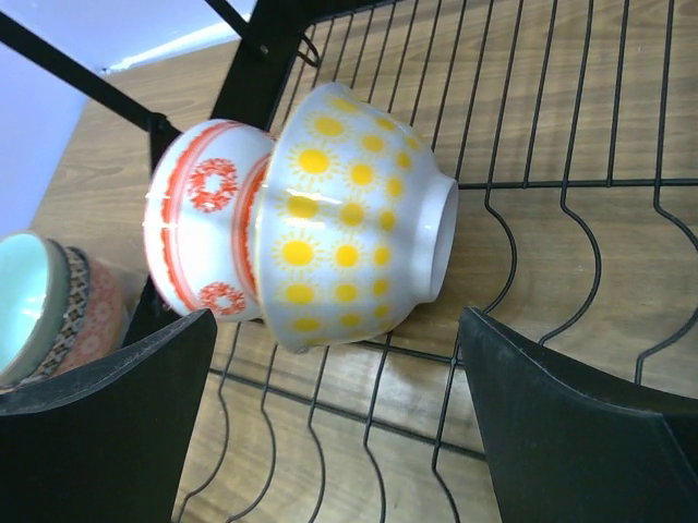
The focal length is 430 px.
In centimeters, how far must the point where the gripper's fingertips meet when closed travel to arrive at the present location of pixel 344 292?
1.1

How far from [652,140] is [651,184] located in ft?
0.14

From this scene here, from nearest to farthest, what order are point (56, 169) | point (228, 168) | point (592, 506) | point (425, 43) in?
point (592, 506), point (228, 168), point (425, 43), point (56, 169)

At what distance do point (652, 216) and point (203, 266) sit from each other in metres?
0.21

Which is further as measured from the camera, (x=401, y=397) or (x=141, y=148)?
(x=141, y=148)

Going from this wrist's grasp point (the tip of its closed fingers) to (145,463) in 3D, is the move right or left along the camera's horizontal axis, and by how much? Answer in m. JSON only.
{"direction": "left", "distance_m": 0.043}

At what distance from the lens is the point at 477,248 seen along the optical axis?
0.23m

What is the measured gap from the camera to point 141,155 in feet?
1.52

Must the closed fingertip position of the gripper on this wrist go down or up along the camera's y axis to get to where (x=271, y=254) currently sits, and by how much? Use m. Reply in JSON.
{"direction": "up", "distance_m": 0.023}

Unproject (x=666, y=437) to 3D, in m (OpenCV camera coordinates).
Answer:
(0.038, 0.021, 0.050)

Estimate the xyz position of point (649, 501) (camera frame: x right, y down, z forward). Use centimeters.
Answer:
(4.1, 3.3, 5.8)

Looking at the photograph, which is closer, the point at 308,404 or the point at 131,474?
the point at 131,474

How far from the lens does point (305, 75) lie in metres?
0.35

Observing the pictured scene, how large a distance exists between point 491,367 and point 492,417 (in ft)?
0.04

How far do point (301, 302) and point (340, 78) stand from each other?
0.24m

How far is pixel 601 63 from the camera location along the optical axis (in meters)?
0.23

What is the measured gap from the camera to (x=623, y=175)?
0.21m

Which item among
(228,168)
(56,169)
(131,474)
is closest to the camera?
(131,474)

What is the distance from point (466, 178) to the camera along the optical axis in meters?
0.25

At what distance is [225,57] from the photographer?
440 millimetres

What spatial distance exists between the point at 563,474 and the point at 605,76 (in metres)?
0.23

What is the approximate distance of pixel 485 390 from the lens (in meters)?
0.12

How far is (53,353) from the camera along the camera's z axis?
0.976 ft

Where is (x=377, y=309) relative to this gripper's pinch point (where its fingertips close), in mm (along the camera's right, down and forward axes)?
(16, -2, 14)

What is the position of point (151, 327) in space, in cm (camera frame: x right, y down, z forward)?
(-12.1, 3.8, 25.6)

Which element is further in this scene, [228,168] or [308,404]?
[308,404]

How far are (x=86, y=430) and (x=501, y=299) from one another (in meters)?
0.17
